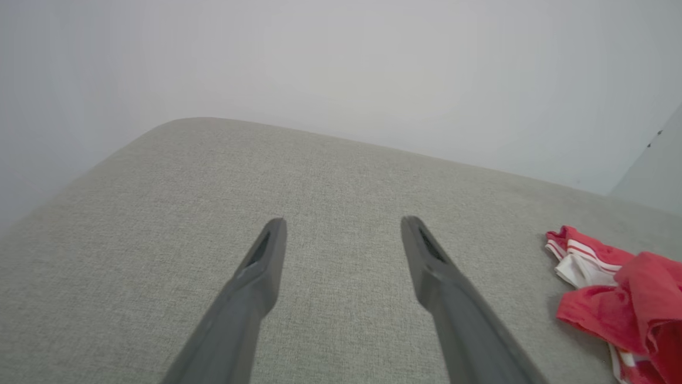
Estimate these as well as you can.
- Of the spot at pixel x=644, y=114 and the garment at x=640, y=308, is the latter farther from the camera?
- Nope.
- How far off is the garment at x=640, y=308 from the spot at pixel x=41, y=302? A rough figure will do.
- 415 millimetres.
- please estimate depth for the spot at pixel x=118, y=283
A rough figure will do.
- 208 millimetres.
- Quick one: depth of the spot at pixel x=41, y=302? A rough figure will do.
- 189 millimetres.
